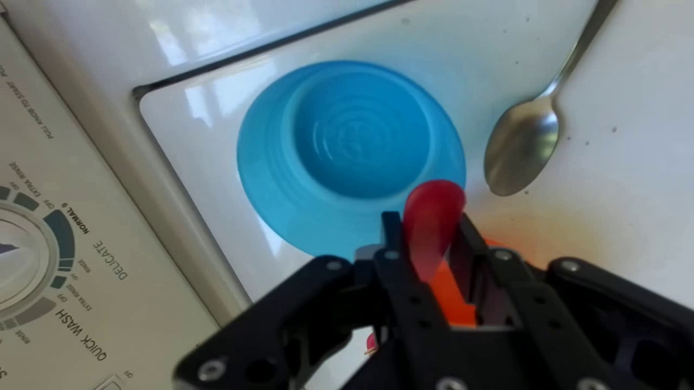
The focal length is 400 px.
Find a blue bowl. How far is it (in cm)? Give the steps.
Pixel: (348, 137)
Edges: (255, 209), (427, 94)
Size in the image = sqrt((427 - 255)^2 + (209 - 94)^2) = 207 px
Real size: about 11.7 cm
Depth = focal length * real size / size in the image = 400 * 11.7 / 207 = 22.6 cm
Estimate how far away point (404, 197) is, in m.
0.250
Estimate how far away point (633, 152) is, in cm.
21.6
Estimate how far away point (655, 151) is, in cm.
21.3
